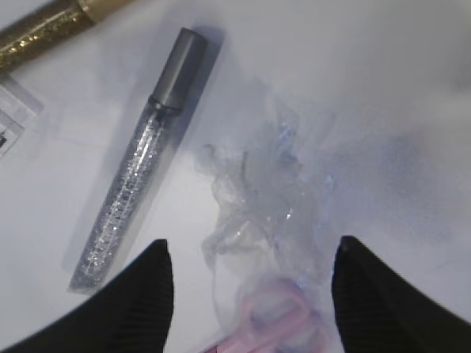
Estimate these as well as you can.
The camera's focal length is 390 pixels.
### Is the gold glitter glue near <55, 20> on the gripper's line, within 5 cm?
No.

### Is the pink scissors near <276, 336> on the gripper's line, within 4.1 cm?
No.

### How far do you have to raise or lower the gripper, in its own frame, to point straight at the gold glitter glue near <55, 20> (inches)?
You'd move 2.5 in up.

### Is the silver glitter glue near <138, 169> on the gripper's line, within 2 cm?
No.

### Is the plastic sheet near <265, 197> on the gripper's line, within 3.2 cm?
Yes.

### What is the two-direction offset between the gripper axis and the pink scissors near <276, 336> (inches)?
The gripper should go 0.5 in right and 3.4 in down.

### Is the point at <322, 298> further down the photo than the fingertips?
Yes.

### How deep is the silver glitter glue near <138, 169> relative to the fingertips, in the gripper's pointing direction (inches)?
Estimated 1.9 in.

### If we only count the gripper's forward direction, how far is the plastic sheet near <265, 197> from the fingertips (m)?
Estimated 0.058 m.

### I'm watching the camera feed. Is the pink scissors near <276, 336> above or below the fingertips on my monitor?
In the image, the pink scissors near <276, 336> is below the fingertips.

